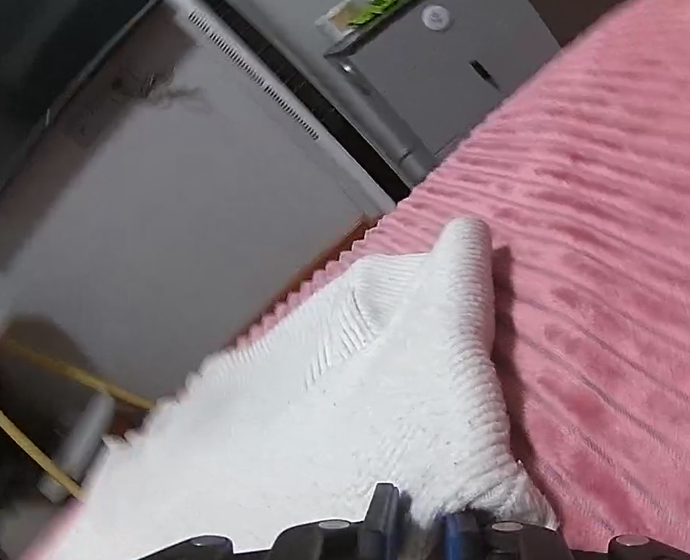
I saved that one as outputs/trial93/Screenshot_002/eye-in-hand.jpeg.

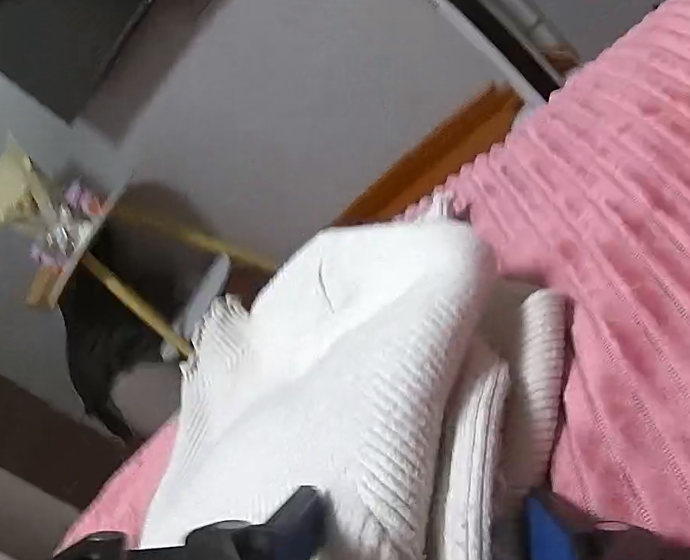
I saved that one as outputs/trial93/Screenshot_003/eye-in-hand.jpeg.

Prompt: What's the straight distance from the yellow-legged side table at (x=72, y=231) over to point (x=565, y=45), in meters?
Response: 1.38 metres.

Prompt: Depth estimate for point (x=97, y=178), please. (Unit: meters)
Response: 1.79 metres.

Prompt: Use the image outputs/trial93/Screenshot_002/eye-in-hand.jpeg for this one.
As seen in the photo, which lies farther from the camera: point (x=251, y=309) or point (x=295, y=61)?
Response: Point (x=251, y=309).

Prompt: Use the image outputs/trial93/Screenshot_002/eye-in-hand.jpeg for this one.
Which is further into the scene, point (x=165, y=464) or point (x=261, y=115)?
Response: Point (x=261, y=115).

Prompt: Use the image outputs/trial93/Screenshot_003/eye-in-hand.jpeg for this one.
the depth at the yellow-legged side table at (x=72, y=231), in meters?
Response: 1.55 metres.

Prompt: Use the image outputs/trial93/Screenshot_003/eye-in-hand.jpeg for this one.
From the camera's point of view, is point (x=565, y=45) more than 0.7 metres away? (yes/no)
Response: Yes.

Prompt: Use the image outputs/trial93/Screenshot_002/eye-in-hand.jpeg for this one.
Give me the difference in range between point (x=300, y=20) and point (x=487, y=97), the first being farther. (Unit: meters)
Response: 0.21 metres.

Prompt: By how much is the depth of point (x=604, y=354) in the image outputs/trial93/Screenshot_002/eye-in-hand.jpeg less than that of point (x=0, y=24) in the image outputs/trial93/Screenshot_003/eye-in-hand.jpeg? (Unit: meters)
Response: 1.20 metres.

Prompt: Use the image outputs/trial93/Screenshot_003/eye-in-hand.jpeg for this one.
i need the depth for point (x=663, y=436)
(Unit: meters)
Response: 0.14 metres.

